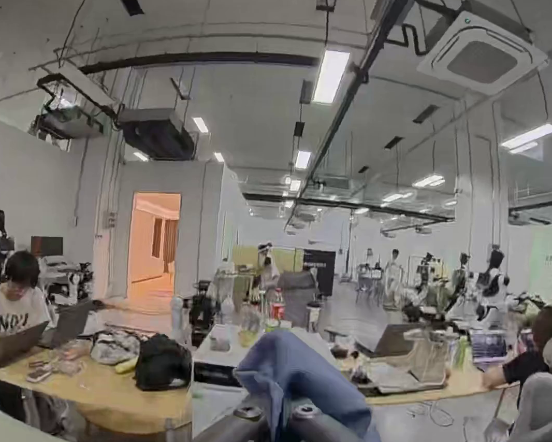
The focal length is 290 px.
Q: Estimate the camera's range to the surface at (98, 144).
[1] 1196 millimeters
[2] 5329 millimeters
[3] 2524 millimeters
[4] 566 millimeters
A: 2
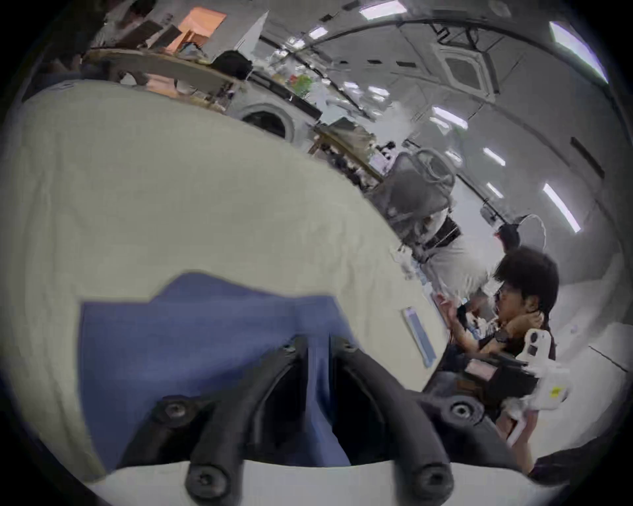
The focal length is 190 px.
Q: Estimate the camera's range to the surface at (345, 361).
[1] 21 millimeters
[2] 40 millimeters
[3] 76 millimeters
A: 3
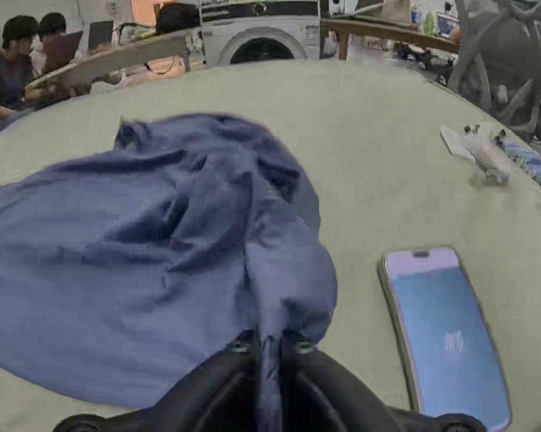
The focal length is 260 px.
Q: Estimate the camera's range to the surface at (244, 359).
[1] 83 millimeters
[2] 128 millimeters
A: 1
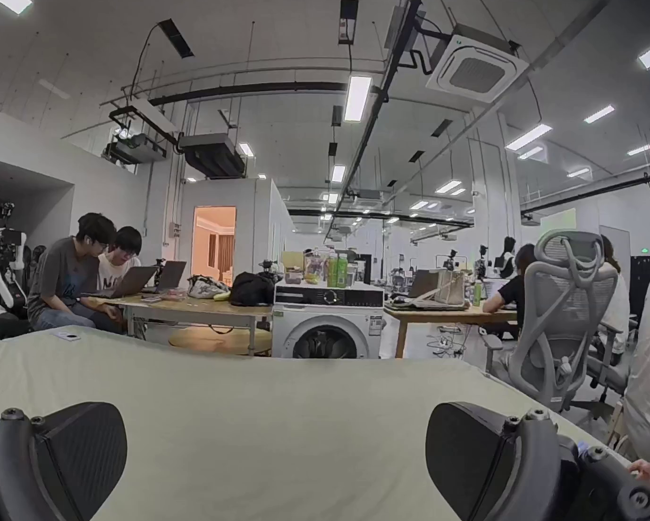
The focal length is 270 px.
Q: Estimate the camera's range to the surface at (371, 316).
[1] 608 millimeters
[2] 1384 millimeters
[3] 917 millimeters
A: 2
